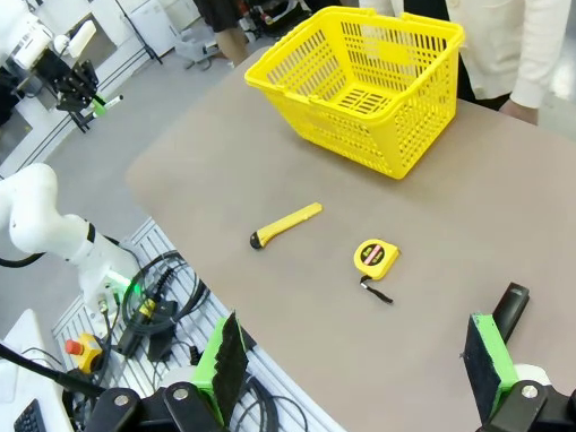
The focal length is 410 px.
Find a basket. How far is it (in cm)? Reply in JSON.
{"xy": [363, 81], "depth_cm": 90.5}
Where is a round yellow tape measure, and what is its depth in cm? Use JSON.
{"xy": [376, 255], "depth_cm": 62.4}
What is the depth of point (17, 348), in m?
0.891
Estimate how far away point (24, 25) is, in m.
0.491
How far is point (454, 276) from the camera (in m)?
0.584
